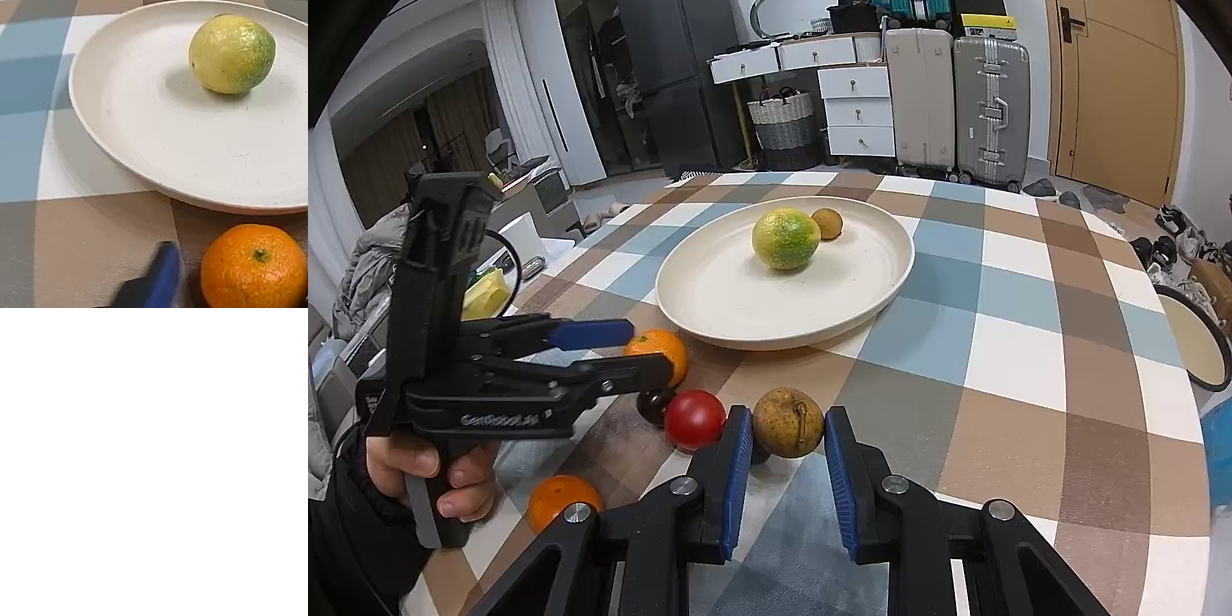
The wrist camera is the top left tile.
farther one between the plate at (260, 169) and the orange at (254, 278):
plate
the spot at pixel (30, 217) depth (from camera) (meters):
0.156
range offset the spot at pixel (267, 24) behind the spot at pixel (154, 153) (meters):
0.076
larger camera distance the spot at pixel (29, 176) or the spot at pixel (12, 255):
spot at pixel (29, 176)
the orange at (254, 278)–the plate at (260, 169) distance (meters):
0.081
